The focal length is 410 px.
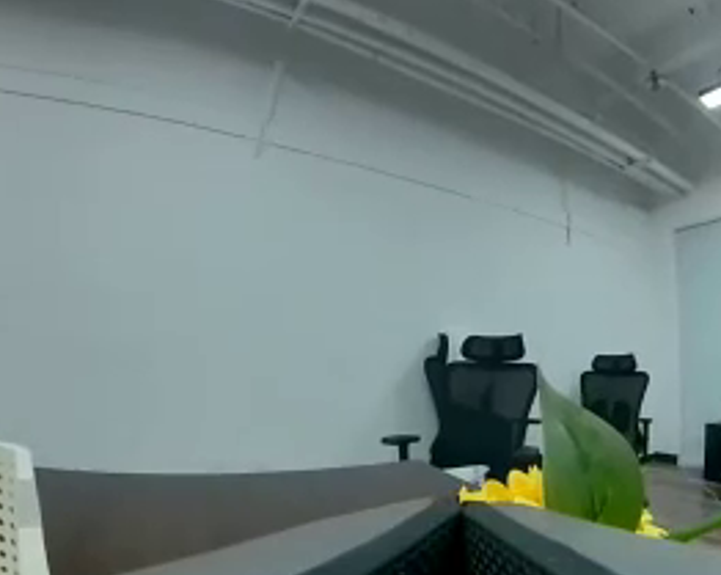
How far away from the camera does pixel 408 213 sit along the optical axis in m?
2.575

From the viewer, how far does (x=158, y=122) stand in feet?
7.015

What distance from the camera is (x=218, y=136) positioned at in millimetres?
2243

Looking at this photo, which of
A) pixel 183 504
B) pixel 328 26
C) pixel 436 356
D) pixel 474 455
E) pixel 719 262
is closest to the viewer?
pixel 183 504

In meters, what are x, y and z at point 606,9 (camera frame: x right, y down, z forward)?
(1.787, -2.204, 2.471)

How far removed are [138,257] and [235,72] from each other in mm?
1159

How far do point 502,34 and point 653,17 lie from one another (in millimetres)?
1248

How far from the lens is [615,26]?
258.8cm

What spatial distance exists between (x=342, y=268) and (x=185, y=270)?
0.825 m

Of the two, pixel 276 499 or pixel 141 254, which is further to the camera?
pixel 141 254

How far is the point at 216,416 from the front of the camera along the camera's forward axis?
6.801ft

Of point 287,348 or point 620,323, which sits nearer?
point 287,348

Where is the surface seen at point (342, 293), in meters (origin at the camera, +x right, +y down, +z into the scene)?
(-0.103, 0.031, 2.374)

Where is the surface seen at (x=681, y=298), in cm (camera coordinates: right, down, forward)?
(301.6, 11.8, 319.8)

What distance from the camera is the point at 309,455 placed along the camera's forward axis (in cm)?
219.2

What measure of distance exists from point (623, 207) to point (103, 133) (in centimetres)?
404.8

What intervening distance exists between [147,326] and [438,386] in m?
1.510

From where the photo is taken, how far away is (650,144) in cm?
331.9

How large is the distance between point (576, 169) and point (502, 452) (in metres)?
2.659

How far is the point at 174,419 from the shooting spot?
200.5 centimetres

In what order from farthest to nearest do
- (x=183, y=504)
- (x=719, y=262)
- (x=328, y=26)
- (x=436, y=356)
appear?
(x=719, y=262)
(x=436, y=356)
(x=328, y=26)
(x=183, y=504)

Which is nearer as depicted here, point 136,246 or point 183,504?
point 183,504

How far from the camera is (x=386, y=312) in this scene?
2.446 meters
